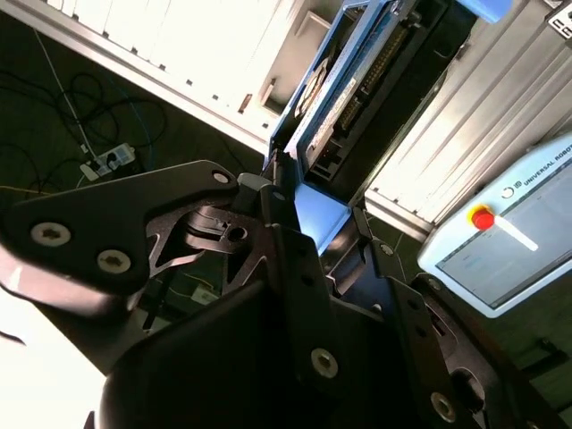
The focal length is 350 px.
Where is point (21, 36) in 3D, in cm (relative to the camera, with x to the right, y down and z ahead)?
(-92.0, -61.8, 122.6)

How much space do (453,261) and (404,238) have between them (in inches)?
42.11

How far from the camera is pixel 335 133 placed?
13.2 cm

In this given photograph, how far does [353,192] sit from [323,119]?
0.112ft

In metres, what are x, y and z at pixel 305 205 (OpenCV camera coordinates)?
(0.008, -0.003, 0.133)

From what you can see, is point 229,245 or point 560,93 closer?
point 229,245

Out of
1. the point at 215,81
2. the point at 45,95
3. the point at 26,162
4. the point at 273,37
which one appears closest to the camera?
the point at 273,37

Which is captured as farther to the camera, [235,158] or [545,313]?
[545,313]

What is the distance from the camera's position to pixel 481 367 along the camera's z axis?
0.318ft

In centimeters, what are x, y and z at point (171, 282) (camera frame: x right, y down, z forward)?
(-55.1, 34.1, 171.4)

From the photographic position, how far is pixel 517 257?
0.575m

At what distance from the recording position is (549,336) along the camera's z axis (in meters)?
1.831

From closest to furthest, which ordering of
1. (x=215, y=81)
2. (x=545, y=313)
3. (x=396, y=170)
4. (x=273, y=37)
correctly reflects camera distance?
(x=273, y=37) → (x=215, y=81) → (x=396, y=170) → (x=545, y=313)

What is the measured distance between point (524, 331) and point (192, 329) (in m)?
2.233

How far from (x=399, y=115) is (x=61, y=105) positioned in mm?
1542

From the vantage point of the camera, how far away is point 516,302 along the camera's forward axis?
61.6 centimetres

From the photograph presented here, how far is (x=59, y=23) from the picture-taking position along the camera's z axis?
455mm

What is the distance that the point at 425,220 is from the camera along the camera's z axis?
58.3cm

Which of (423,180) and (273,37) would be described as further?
(423,180)

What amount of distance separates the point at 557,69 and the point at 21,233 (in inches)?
23.93

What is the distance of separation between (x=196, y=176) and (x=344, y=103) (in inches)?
2.53

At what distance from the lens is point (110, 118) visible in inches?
53.15

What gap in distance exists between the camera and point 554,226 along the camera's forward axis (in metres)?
0.550
